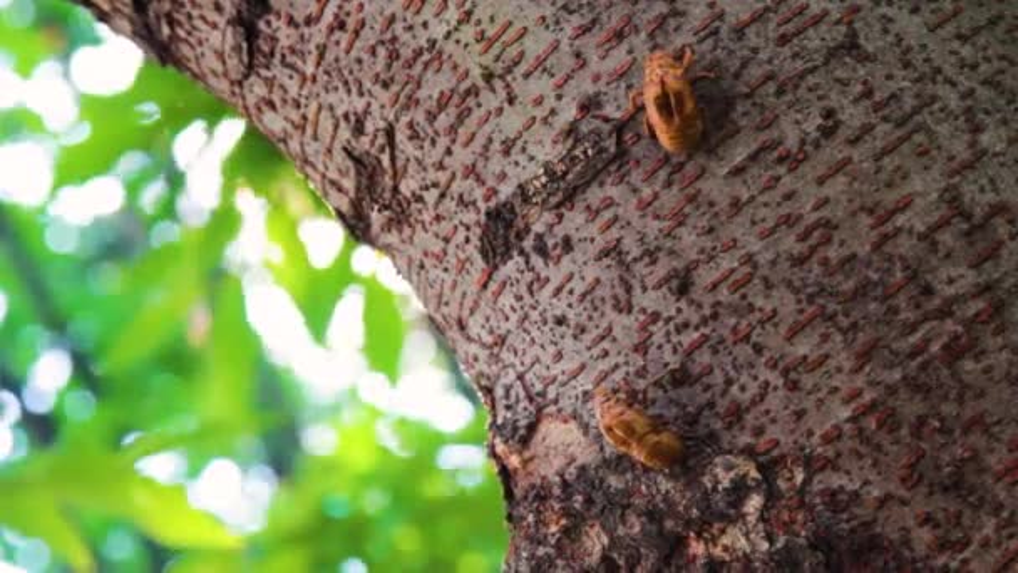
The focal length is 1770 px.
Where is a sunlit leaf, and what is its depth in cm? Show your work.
Pixel: (382, 329)
Edges: (377, 282), (390, 379)
Size in the image = √((390 − 377)² + (379 − 282)²) = 98 px
Physical size ≈ 4.8 cm
Distance = focal length × physical size / size in the image = 1770 × 4.8 / 98 = 86.7 cm
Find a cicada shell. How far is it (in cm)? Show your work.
Pixel: (670, 101)
Edges: (662, 52), (680, 151)
Size in the image = √((680 − 662)² + (151 − 52)²) = 101 px
Physical size ≈ 2.8 cm
Distance = focal length × physical size / size in the image = 1770 × 2.8 / 101 = 49.1 cm
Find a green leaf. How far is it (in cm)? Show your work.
Pixel: (169, 294)
Edges: (109, 374), (231, 210)
Size in the image = √((231 − 109)² + (374 − 210)²) = 204 px
Physical size ≈ 10.5 cm
Distance = focal length × physical size / size in the image = 1770 × 10.5 / 204 = 91.1 cm
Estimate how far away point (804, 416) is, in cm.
48.1
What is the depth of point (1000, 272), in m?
0.474
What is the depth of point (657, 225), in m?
0.501
